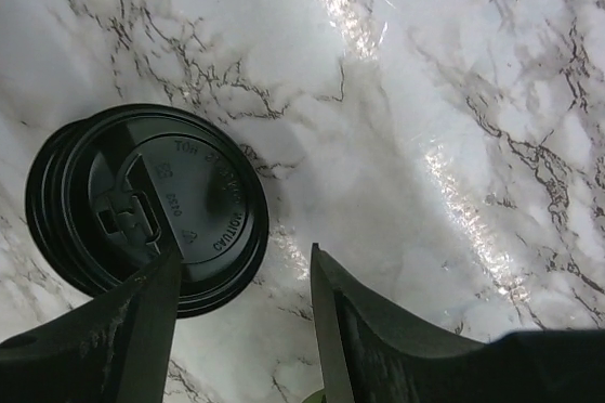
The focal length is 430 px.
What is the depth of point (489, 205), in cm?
18.2
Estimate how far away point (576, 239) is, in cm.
18.0
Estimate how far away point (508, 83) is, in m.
0.169
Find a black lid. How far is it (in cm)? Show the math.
Position in the image: (132, 180)
Edges: (28, 177), (267, 233)
Span in pixels = sqrt((267 - 28)^2 + (233 - 177)^2) = 245 px
True span: about 10.7 cm
Depth = focal length * true span / span in pixels = 430 * 10.7 / 245 = 18.8 cm
